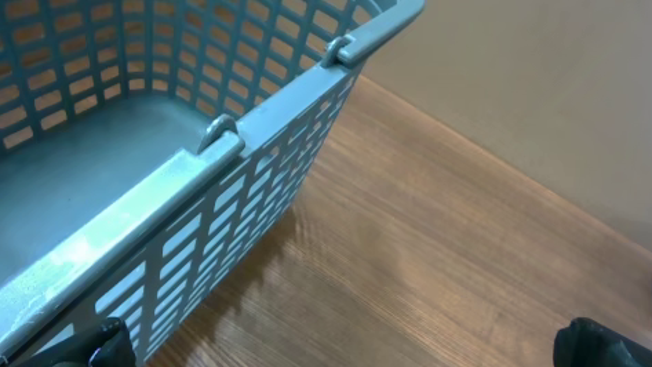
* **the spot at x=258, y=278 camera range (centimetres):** 46
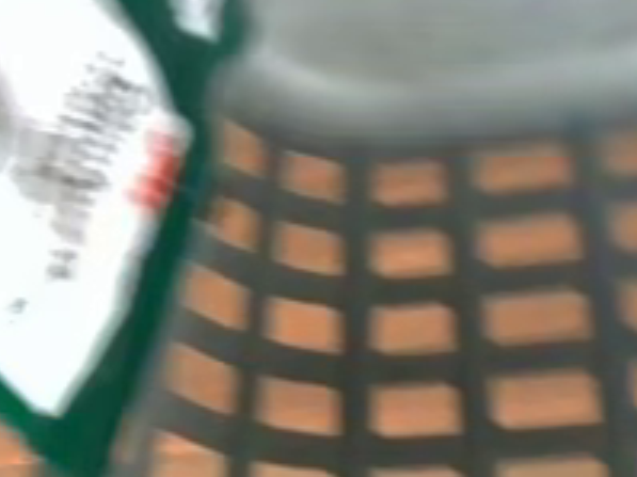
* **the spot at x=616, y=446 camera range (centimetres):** 26
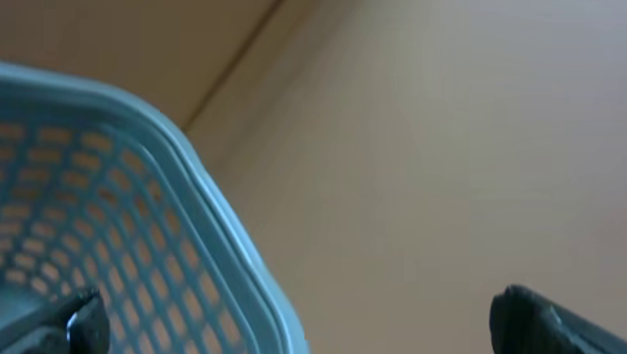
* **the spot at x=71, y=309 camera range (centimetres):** 8
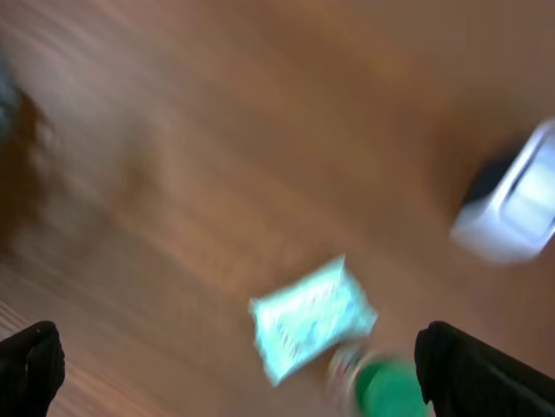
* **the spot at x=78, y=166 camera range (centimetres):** 37
